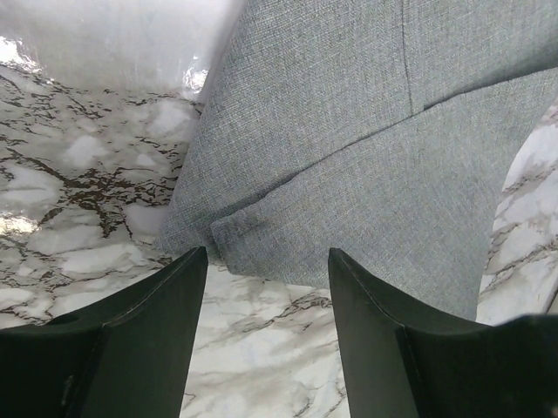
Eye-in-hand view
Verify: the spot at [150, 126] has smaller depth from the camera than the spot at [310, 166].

yes

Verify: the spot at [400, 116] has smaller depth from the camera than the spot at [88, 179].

no

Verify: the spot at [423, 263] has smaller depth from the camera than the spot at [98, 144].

no

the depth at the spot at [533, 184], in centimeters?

30.5

